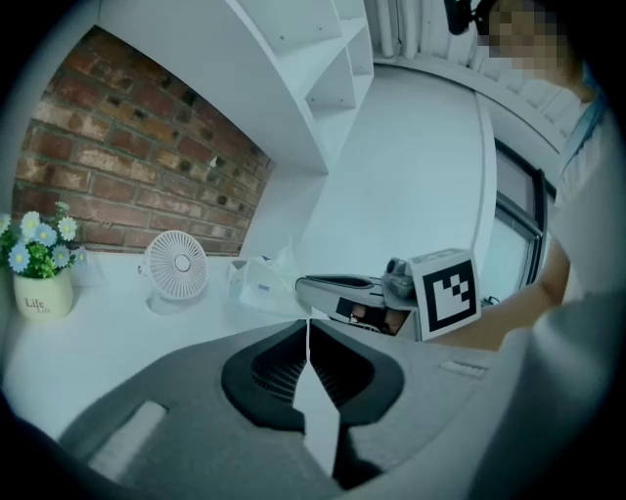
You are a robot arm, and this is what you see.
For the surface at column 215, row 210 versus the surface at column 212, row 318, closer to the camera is the surface at column 212, row 318.
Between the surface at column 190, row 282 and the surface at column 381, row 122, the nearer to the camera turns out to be the surface at column 190, row 282.
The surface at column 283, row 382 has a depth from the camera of 73 millimetres.
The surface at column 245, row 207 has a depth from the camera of 610 millimetres.
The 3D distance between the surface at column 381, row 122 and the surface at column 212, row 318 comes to 1170 millimetres.
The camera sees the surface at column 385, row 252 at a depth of 579 millimetres.
